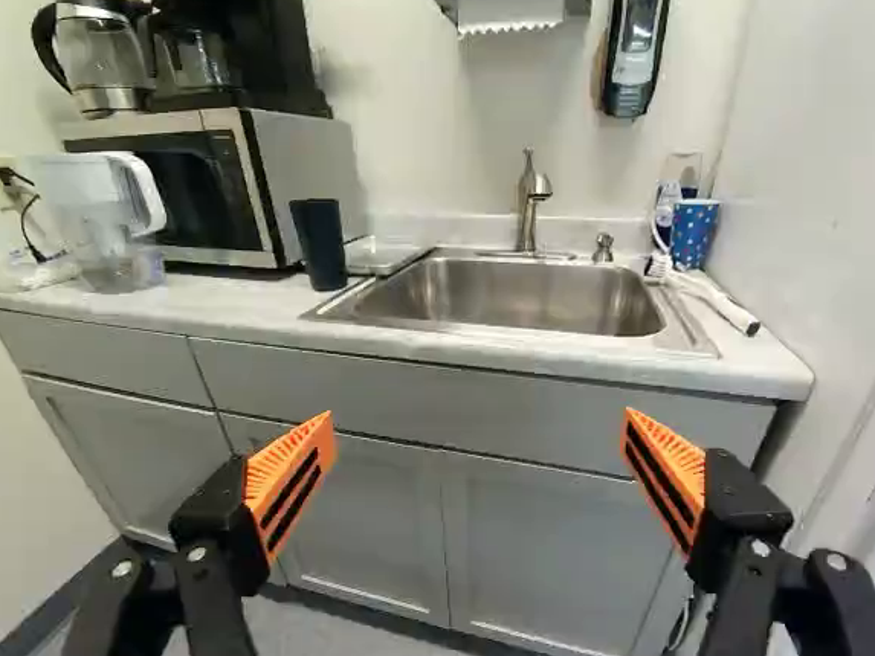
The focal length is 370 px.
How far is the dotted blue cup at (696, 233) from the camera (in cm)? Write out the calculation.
True span ~ 8.4 cm
Edge pixels: (673, 231), (713, 236)
Apparent span = sqrt((713 - 673)**2 + (236 - 231)**2) = 40 px
Distance = focal length * true span / apparent span = 370 * 8.4 / 40 = 77.7 cm
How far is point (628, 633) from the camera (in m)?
0.731
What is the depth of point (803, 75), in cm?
50.3
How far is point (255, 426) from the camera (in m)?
0.697
